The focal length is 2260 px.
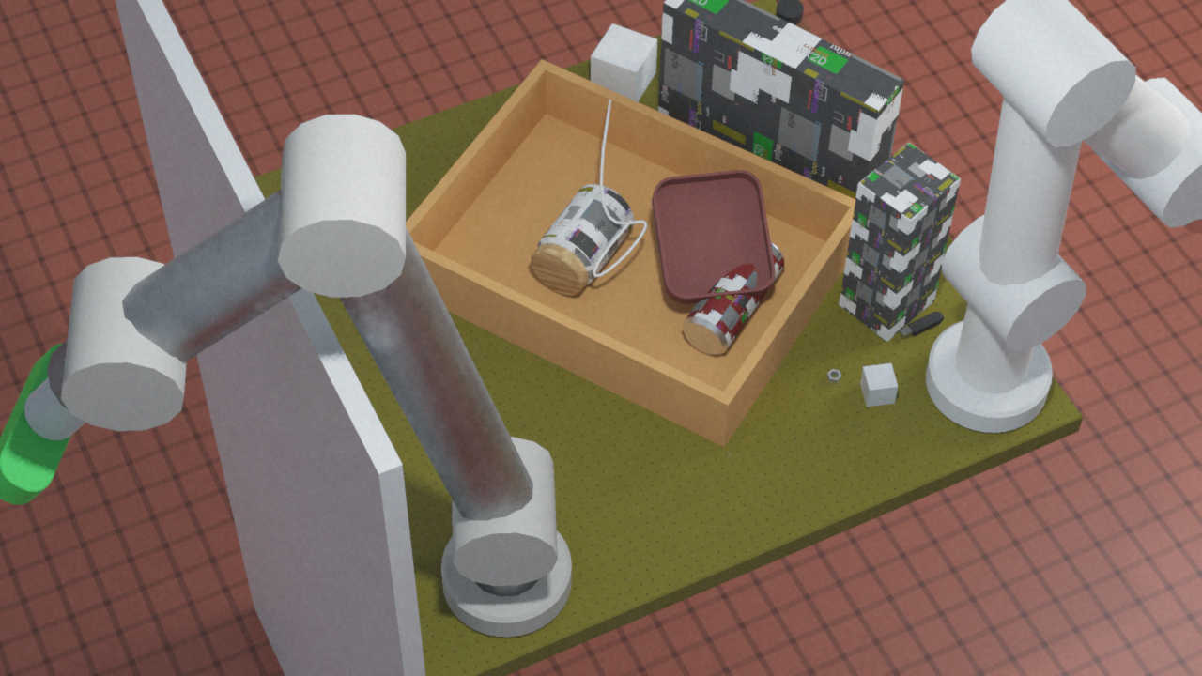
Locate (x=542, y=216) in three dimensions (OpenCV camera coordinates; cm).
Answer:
(-6.4, -13.2, 245.7)

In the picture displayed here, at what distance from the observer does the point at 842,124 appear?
234.6 cm

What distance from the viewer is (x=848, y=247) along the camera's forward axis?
91.08 inches

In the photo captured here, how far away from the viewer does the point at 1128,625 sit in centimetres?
319.2

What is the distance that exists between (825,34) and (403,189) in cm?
224.4

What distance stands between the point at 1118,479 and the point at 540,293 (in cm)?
128.0

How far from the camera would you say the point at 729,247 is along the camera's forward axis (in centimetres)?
235.9

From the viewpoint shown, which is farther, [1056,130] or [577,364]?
[577,364]

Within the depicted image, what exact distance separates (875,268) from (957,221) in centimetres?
136.2

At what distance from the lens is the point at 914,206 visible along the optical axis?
221.4 centimetres

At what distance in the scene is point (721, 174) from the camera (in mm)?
2365

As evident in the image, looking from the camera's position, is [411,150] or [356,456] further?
[411,150]

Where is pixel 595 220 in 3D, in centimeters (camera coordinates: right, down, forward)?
(-0.5, -12.4, 236.8)

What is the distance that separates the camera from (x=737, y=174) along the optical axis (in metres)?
2.370

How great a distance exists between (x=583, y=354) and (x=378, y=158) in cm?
63.8

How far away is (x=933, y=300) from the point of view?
2396 mm

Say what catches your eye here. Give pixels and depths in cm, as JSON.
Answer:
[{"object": "jar", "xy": [580, 239], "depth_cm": 235.2}]

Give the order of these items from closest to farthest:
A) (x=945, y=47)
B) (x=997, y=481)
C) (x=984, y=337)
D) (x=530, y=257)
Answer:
(x=984, y=337)
(x=530, y=257)
(x=997, y=481)
(x=945, y=47)
